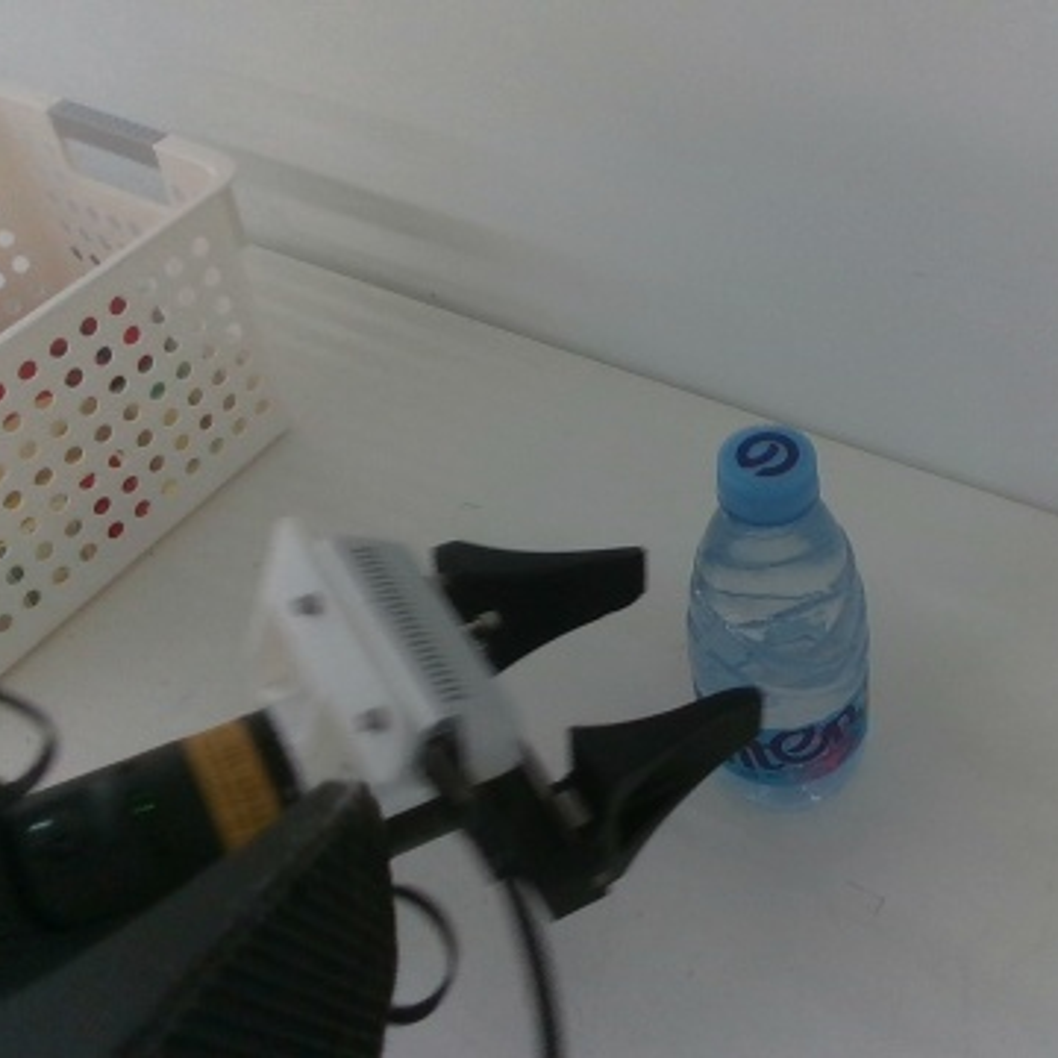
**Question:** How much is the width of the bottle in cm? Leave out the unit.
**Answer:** 6.1

